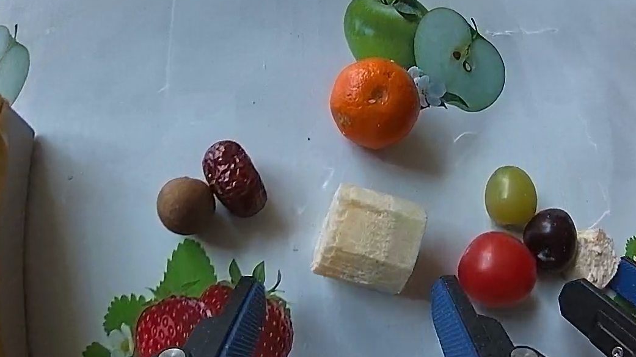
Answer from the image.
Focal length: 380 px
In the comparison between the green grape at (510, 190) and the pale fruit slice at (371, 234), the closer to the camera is the pale fruit slice.
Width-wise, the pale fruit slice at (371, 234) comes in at 3.2 centimeters.
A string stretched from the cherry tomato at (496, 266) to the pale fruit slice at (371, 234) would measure 5.1 centimeters.
